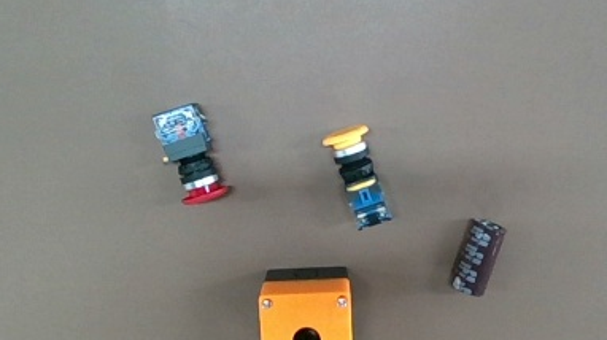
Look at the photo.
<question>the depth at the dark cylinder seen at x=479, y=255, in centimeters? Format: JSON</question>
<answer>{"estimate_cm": 52.0}</answer>
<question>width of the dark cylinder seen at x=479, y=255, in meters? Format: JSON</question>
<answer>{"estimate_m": 0.034}</answer>
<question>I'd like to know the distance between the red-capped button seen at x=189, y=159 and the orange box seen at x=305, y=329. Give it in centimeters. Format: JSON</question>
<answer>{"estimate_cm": 16.7}</answer>
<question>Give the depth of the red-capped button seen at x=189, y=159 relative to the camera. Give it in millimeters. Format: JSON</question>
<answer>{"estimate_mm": 493}</answer>
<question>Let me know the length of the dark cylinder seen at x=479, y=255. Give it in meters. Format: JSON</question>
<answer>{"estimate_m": 0.065}</answer>
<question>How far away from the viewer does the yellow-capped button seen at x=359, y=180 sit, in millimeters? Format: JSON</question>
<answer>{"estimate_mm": 497}</answer>
